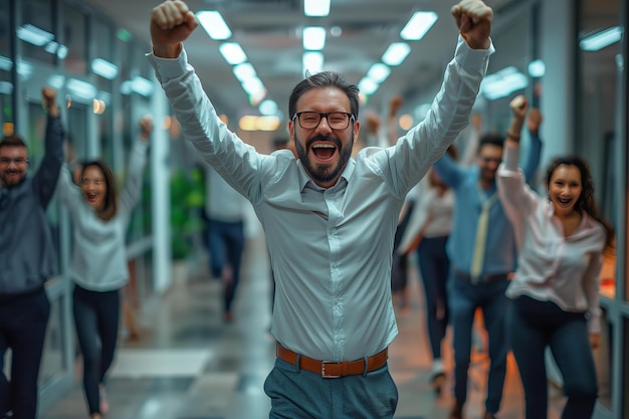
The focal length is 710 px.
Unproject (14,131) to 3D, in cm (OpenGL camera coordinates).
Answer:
(-181, 47, -428)

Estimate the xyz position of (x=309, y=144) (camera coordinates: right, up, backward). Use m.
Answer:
(-0.01, 0.19, -2.06)

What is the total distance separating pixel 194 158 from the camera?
1252 cm

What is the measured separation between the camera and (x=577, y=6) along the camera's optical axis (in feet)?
16.2

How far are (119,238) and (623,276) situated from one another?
2957 millimetres

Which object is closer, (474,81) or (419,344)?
(474,81)

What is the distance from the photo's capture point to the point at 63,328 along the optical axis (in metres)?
5.15

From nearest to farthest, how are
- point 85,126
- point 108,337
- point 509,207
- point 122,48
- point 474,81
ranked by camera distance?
1. point 474,81
2. point 509,207
3. point 108,337
4. point 85,126
5. point 122,48

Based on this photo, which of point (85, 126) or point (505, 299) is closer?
point (505, 299)

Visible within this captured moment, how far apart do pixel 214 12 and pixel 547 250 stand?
2793 millimetres

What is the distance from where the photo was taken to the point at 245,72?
27.1 ft

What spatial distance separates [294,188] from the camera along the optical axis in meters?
2.14

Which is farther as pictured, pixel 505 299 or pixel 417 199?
pixel 417 199

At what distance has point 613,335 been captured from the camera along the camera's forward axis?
399cm

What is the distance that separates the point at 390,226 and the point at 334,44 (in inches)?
221

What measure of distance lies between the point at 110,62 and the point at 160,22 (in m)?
5.55

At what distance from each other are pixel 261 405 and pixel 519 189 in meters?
2.19

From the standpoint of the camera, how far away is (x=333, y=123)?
2.07 metres

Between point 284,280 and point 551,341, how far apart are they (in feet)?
5.56

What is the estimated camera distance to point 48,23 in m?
5.05

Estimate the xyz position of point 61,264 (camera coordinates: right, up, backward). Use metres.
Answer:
(-1.83, -0.40, -5.13)

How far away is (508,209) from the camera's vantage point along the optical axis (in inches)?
139

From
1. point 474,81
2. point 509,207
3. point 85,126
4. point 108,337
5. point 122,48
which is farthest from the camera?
point 122,48
